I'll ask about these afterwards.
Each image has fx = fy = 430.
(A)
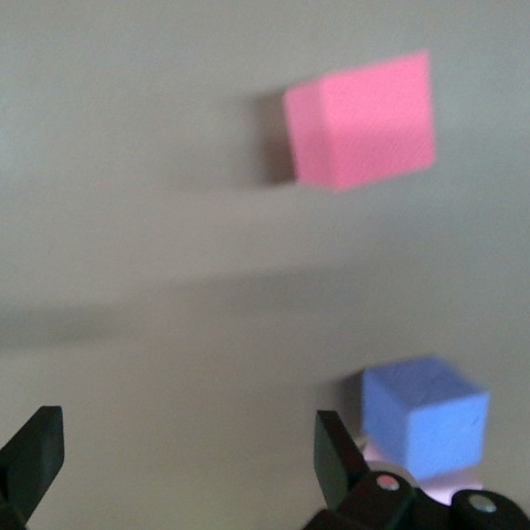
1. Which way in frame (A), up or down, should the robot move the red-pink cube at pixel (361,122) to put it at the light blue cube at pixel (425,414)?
down
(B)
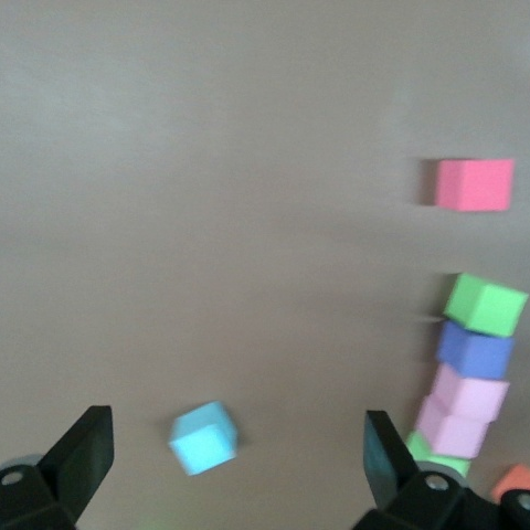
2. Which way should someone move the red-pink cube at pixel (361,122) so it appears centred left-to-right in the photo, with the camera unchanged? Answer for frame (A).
left
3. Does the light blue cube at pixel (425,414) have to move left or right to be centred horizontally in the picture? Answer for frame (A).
left
